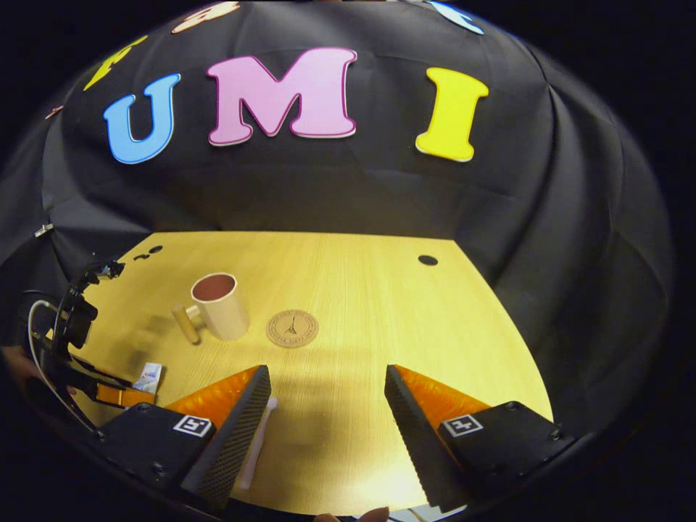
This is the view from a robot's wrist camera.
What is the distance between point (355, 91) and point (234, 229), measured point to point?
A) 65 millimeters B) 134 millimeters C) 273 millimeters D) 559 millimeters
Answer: D)
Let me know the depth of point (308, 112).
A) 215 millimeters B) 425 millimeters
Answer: B)
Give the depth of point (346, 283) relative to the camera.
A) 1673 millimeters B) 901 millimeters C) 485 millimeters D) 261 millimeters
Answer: C)
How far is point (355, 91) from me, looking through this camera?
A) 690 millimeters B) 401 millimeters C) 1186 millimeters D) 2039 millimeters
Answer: B)
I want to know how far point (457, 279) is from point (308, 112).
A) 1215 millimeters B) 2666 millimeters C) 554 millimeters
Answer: C)
